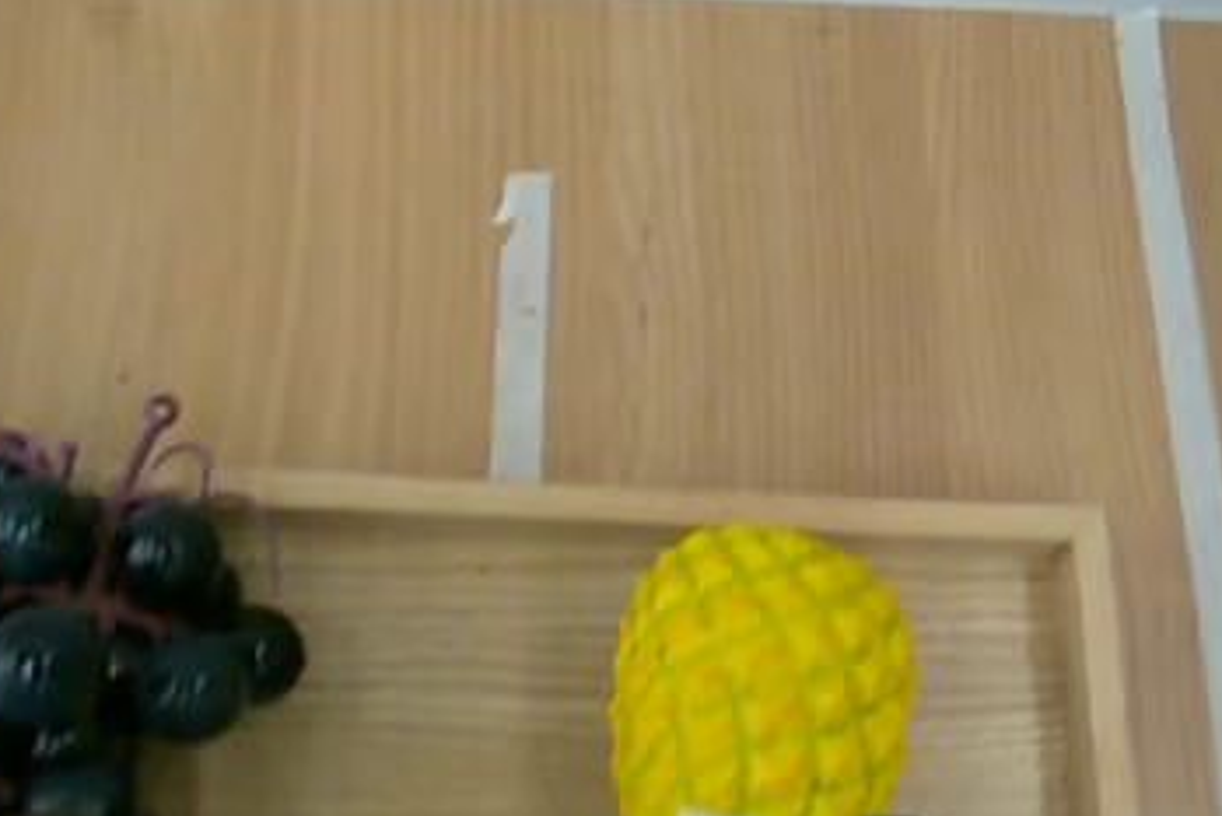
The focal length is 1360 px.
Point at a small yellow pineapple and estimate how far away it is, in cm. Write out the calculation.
Location: (765, 674)
Edge pixels: (619, 682), (916, 699)
Size in pixels = √((916 - 619)² + (699 - 682)²) = 297 px
True size ≈ 5.4 cm
Depth = focal length · true size / size in pixels = 1360 · 5.4 / 297 = 24.7 cm
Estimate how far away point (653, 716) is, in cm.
24.0
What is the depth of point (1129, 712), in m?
0.303
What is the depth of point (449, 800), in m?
0.282
